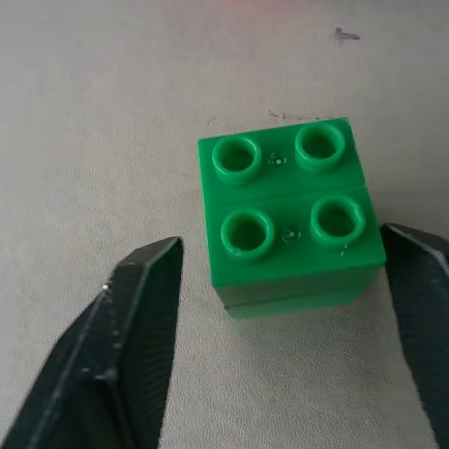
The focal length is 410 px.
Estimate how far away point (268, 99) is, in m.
0.130
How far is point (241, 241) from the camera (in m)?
0.082
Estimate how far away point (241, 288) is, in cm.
8.1
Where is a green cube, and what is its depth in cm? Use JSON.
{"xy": [287, 216], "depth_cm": 8.2}
